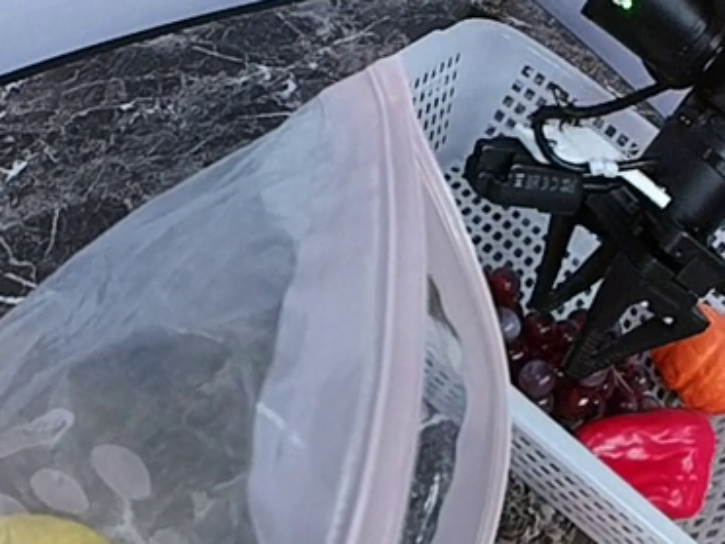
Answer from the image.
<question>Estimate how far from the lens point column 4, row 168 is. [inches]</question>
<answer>Depth: 15.7 in.</answer>
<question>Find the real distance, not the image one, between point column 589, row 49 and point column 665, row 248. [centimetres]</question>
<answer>Roughly 47.2 cm in a straight line.</answer>
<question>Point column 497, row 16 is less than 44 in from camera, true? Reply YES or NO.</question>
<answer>YES</answer>
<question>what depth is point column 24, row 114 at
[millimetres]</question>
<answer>Maybe 430 mm.</answer>
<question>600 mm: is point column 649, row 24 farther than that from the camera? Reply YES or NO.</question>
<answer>NO</answer>
